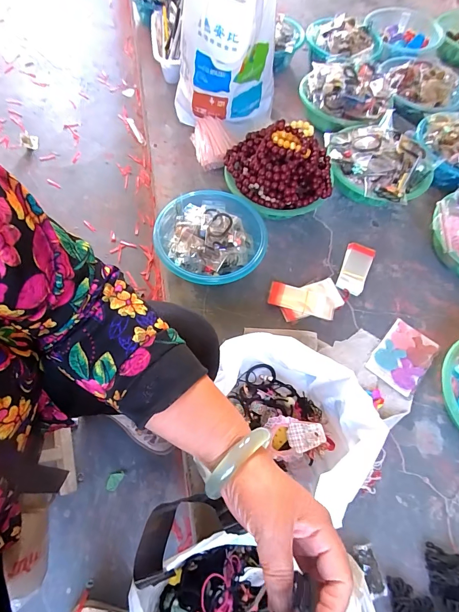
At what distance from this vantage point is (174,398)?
0.284 m

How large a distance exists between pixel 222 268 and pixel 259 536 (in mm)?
490

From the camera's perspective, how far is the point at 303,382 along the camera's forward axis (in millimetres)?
593

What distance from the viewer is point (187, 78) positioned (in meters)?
0.873

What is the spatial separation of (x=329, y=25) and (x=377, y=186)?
1.960 feet

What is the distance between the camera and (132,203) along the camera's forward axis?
106.4 cm

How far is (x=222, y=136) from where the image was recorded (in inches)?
33.40

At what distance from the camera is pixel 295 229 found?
0.824 metres

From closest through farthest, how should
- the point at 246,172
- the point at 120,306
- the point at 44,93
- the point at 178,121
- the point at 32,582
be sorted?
the point at 120,306 < the point at 32,582 < the point at 246,172 < the point at 178,121 < the point at 44,93

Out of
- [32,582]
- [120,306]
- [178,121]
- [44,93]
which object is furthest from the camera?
[44,93]

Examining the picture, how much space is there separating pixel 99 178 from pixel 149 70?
353 millimetres

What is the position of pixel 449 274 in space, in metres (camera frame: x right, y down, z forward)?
(0.472, -0.064, 0.798)

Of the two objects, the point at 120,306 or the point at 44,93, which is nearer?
the point at 120,306

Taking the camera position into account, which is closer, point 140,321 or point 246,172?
point 140,321

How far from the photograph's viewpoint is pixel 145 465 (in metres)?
0.699

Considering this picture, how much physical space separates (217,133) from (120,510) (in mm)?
892

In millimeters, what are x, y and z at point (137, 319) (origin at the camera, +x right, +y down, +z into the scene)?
(-86, 13, 305)

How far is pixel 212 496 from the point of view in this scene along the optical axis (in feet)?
0.911

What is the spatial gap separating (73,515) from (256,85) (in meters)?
1.064

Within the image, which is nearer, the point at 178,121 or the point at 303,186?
the point at 303,186

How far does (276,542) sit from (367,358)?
509mm

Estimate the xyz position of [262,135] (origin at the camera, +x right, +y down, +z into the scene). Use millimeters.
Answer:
(66, -362, 759)

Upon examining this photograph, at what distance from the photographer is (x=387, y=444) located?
2.021 feet
